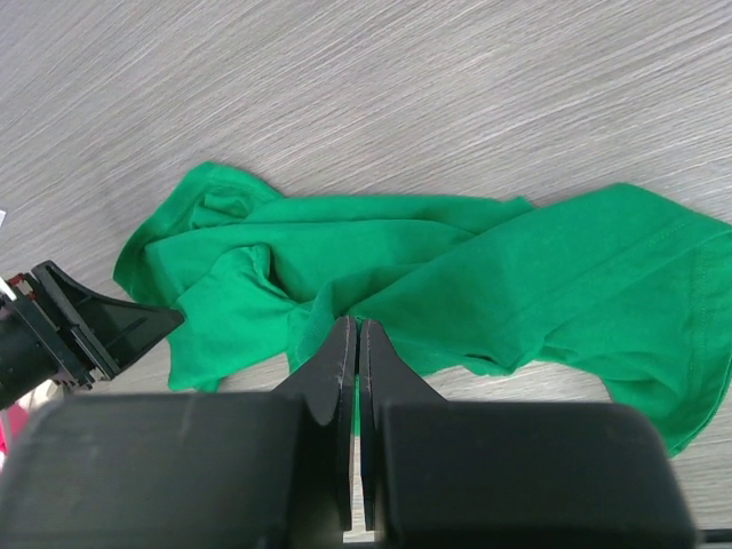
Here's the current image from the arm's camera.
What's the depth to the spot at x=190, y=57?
16.3 in

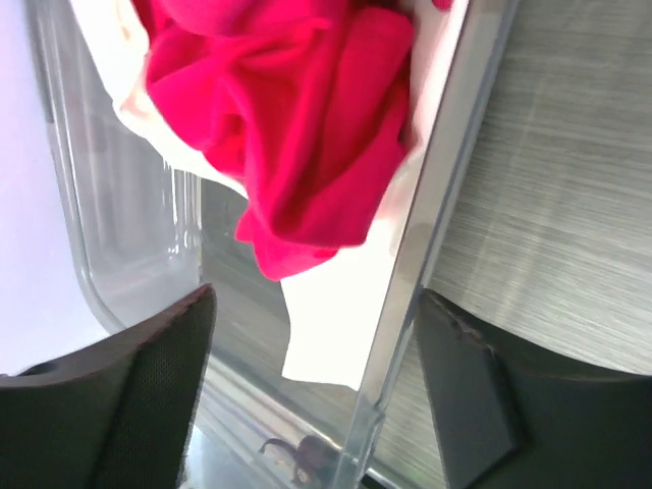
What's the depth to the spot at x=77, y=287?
14.9 in

